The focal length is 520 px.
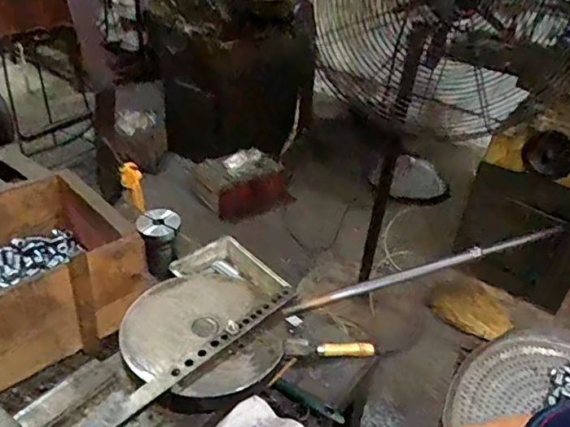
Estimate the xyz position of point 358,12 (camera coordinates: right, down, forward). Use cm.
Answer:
(27.7, -75.4, 193.2)

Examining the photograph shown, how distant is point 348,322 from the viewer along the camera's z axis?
5.514 ft

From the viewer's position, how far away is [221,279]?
679 mm

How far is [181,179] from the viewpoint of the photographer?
2.306 metres

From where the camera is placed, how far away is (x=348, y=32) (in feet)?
6.852

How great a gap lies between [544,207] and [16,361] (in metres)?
1.818

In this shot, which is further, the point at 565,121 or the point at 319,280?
the point at 319,280

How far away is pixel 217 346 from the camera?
1.905 feet

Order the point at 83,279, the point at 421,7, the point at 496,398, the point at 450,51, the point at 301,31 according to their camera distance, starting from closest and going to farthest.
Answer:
the point at 83,279 → the point at 496,398 → the point at 421,7 → the point at 450,51 → the point at 301,31

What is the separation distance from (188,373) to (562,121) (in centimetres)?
152.8

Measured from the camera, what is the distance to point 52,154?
2.553 meters

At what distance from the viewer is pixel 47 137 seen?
8.396 feet

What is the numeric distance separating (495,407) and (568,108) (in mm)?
1094

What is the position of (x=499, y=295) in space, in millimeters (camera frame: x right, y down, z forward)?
(845, 322, 2007)

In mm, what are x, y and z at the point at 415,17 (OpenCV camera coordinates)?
(296, -443, 1161)

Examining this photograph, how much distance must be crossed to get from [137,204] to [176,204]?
4.291ft

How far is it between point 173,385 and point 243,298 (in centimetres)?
15.1

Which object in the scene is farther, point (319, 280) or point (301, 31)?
point (301, 31)

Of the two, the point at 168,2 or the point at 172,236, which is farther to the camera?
the point at 168,2

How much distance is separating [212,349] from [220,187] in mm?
1743

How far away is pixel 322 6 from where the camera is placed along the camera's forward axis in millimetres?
2159

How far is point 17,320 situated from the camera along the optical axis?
0.641 metres

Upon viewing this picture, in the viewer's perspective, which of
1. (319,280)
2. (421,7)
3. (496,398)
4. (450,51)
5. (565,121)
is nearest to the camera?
(496,398)
